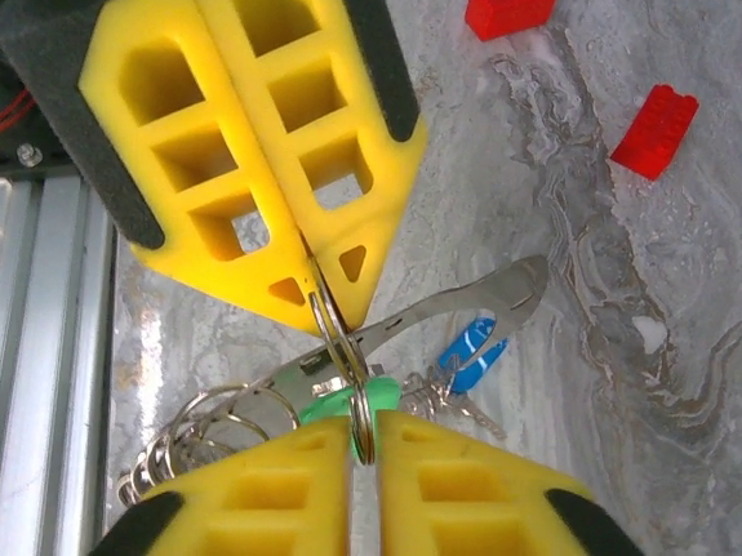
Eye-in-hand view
Should the jaws be shifted right to match up with the blue key? Yes.
I need the approach-axis distance from the fingertips to the blue key. No need to be exact. Use a full sentence. Counting only the direction the gripper points, the blue key is ahead of the jaw tips by 6 inches.
